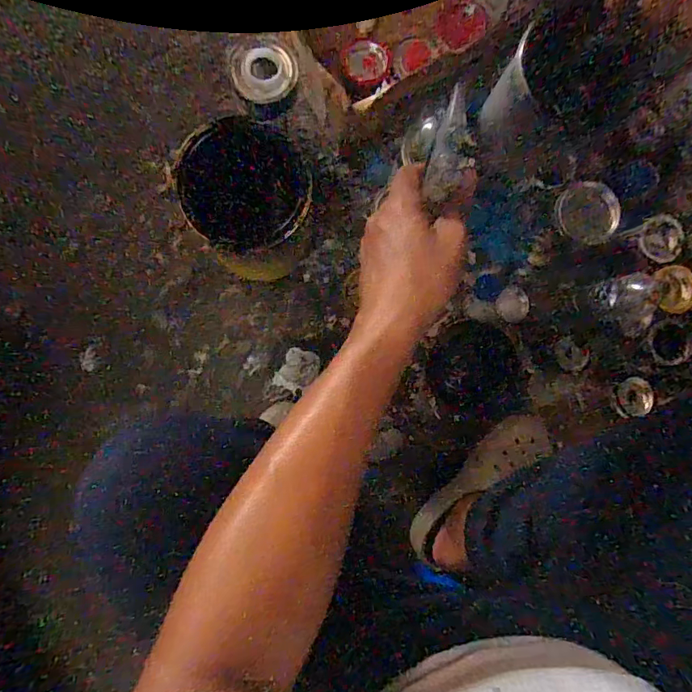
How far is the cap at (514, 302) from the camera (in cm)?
75.4
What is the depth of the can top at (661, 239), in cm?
71.1
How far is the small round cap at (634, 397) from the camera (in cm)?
71.1
